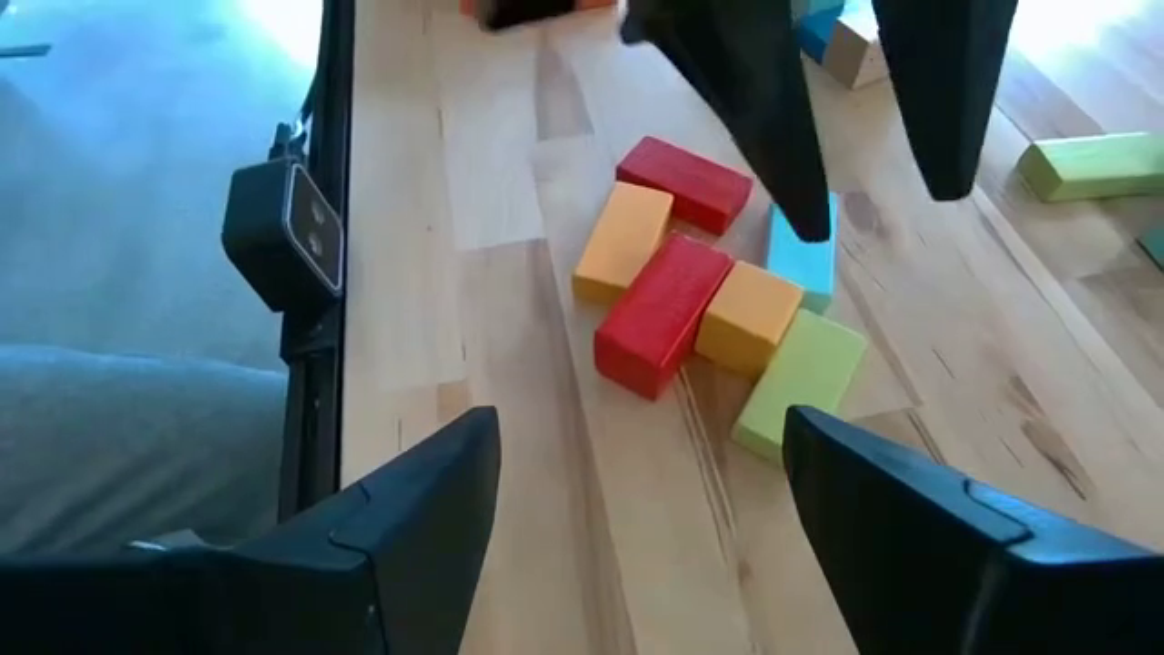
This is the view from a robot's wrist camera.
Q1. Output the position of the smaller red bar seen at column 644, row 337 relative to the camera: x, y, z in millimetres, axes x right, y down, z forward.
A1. (18, 3, 220)

